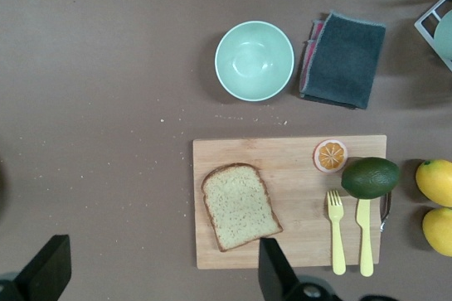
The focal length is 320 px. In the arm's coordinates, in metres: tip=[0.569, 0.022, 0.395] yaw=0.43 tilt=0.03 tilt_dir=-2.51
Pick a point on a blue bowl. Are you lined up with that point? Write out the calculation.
Blue bowl: at (254, 60)
Going straight down, the gripper lands at: (186, 134)
Offset right in the picture ≈ 0.114 m
Offset up in the picture ≈ 0.123 m
Picture right, in the arm's axes = (cos(yaw), sin(yaw)) = (cos(0.43), sin(0.43)) = (0.909, 0.417)
Picture up, in the arm's axes = (-sin(yaw), cos(yaw)) = (-0.417, 0.909)
Move = offset right · picture right + offset up · picture up = 0.114 · (0.909, 0.417) + 0.123 · (-0.417, 0.909) = (0.052, 0.159) m
Target = tip + move = (0.569, 0.022) + (0.052, 0.159) = (0.621, 0.181) m
Length of the move = √(0.052² + 0.159²) = 0.167 m
Lined up (within 0.02 m)? 0.167 ≥ 0.02, so no
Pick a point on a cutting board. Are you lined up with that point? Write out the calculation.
Cutting board: at (298, 186)
Going straight down, the gripper lands at: (186, 134)
Offset right in the picture ≈ 0.191 m
Offset up in the picture ≈ -0.092 m
Picture right, in the arm's axes = (cos(yaw), sin(yaw)) = (cos(0.43), sin(0.43)) = (0.909, 0.417)
Picture up, in the arm's axes = (-sin(yaw), cos(yaw)) = (-0.417, 0.909)
Move = offset right · picture right + offset up · picture up = 0.191 · (0.909, 0.417) + (-0.092) · (-0.417, 0.909) = (0.212, -0.004) m
Target = tip + move = (0.569, 0.022) + (0.212, -0.004) = (0.781, 0.018) m
Length of the move = √(0.212² + (-0.004)²) = 0.212 m
Lined up (within 0.02 m)? 0.212 ≥ 0.02, so no
